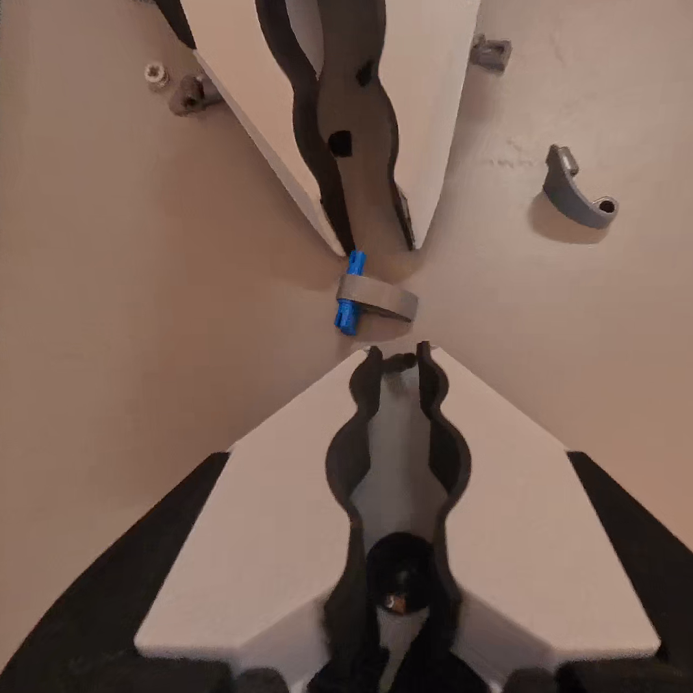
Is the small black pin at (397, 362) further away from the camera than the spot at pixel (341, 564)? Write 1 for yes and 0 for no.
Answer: 1
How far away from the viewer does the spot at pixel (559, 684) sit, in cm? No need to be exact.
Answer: About 6 centimeters.
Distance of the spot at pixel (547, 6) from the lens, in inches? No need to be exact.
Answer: About 7 inches.
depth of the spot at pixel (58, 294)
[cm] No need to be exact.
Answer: About 20 centimeters.
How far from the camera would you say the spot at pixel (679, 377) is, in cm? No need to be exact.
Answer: About 15 centimeters.
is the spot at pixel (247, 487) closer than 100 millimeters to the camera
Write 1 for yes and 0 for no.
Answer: 1
